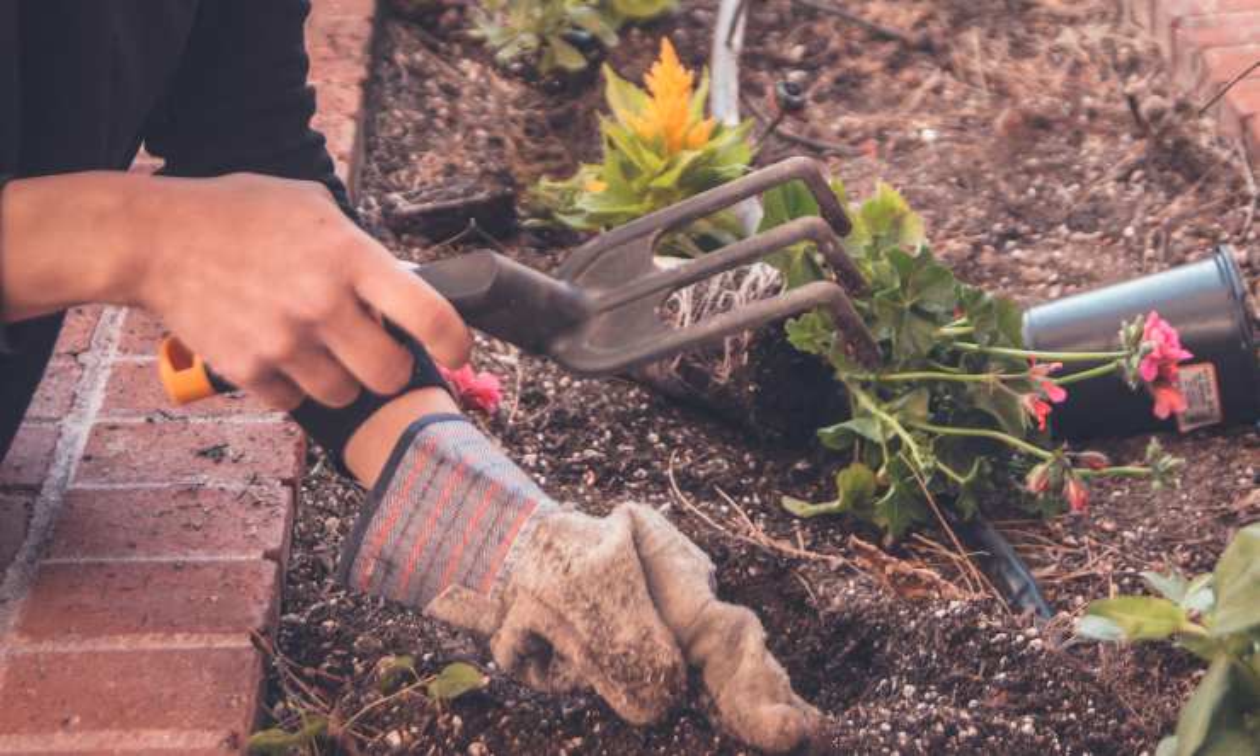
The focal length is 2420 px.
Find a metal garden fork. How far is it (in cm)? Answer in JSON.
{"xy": [624, 290], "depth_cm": 98.8}
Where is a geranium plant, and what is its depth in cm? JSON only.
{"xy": [954, 380], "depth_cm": 115.7}
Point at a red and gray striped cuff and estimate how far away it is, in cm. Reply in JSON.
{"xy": [440, 515], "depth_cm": 101.5}
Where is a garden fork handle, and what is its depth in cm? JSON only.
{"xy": [452, 278], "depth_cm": 93.9}
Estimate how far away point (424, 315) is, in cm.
88.1
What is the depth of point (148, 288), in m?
0.889
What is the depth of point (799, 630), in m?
1.098
